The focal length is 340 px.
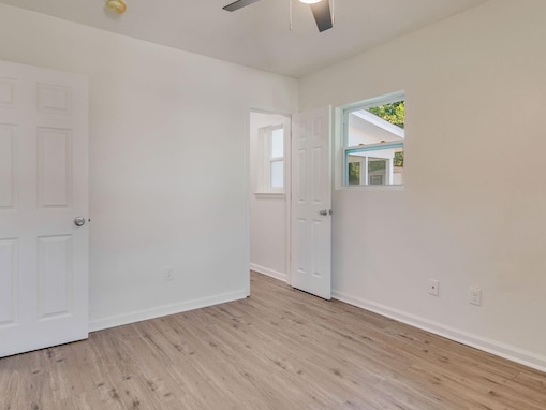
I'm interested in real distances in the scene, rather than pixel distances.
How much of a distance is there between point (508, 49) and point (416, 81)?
27.1 inches

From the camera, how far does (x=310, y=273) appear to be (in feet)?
12.6

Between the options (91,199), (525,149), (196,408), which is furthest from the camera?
(91,199)

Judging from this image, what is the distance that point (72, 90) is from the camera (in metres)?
2.58

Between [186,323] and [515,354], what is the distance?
100 inches

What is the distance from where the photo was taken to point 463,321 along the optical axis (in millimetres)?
2652

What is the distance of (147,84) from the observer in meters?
3.09

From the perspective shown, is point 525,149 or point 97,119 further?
point 97,119

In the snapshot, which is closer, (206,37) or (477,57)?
(477,57)

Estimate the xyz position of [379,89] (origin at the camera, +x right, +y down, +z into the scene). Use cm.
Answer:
(101, -110, 320)

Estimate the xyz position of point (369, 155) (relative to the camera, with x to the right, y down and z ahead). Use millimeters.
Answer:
(981, -509, 3428)

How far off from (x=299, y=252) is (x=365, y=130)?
5.12 feet

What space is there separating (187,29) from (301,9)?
1.00 metres

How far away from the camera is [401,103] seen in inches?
123

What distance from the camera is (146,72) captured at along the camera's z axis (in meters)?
3.08

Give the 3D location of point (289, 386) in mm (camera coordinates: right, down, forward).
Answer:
(98, 1102, 2073)

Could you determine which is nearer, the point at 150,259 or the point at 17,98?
the point at 17,98

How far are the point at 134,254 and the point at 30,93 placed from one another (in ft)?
4.90

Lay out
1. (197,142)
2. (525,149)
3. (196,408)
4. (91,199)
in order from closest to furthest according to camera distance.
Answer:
1. (196,408)
2. (525,149)
3. (91,199)
4. (197,142)

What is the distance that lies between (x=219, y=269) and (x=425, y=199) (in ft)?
6.96

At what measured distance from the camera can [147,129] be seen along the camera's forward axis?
3105mm

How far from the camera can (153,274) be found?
3173mm

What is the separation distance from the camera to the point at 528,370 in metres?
2.25
